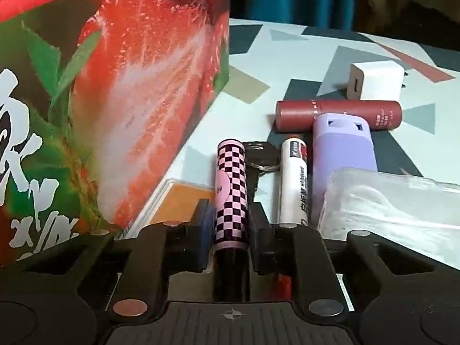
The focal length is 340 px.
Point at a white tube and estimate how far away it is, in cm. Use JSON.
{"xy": [293, 182], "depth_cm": 19.0}
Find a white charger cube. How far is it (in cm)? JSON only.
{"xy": [376, 86], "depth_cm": 28.2}
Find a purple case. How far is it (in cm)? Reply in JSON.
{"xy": [342, 146], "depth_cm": 20.6}
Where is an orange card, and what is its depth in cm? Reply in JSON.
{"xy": [177, 200], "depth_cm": 20.2}
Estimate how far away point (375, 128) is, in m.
0.26
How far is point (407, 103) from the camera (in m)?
0.30
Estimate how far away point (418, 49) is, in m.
0.45
